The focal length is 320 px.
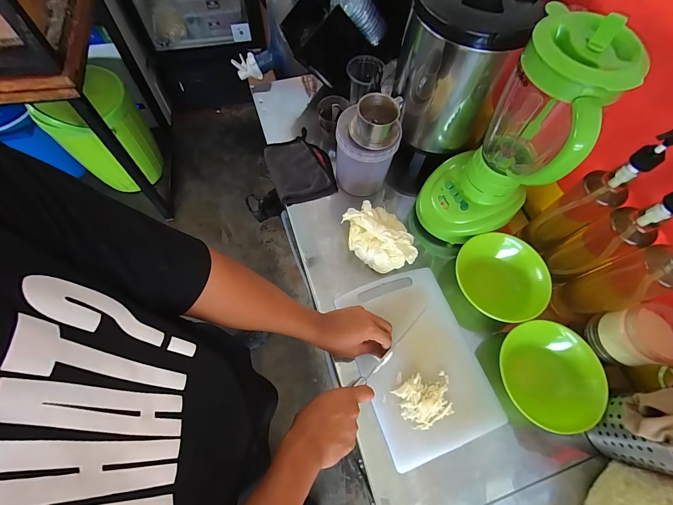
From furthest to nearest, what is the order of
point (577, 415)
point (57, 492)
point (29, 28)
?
point (29, 28)
point (577, 415)
point (57, 492)

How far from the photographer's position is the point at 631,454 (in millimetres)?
469

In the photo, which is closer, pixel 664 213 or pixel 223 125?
pixel 664 213

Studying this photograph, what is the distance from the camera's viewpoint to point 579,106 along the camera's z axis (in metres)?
0.388

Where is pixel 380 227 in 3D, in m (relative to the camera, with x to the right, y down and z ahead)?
(0.081, -0.046, 0.588)

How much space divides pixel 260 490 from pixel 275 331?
0.606 ft

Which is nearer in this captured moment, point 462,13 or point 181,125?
point 462,13

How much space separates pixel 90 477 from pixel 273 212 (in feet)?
3.957

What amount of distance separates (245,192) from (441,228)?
1.182 metres

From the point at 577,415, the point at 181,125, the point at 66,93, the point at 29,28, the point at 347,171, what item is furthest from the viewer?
the point at 181,125

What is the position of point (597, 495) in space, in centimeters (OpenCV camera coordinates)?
(39.5, 36.8, 48.2)

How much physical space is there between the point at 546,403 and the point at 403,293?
0.950 ft

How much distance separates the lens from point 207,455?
339mm

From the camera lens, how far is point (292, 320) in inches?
18.39

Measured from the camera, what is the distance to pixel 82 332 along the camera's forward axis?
0.767ft

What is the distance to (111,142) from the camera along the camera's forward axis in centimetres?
103.7

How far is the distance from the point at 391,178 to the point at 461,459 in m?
0.582

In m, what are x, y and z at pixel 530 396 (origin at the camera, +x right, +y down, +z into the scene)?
(0.329, 0.244, 0.539)

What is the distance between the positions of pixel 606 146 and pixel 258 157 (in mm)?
1412

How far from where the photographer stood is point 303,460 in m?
0.392

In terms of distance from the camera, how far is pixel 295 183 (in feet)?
2.326

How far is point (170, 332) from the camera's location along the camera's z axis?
1.053 ft

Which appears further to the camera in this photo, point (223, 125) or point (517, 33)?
point (223, 125)
